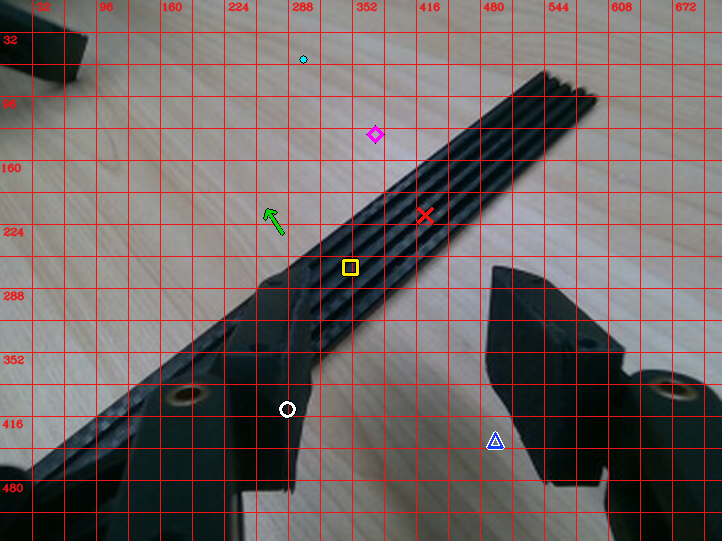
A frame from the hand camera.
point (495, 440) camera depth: 0.116 m
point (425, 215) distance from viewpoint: 0.150 m
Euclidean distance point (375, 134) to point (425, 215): 0.041 m
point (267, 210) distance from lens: 0.160 m
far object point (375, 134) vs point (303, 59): point (303, 59)
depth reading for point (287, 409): 0.071 m
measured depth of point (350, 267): 0.142 m
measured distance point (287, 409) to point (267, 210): 0.100 m
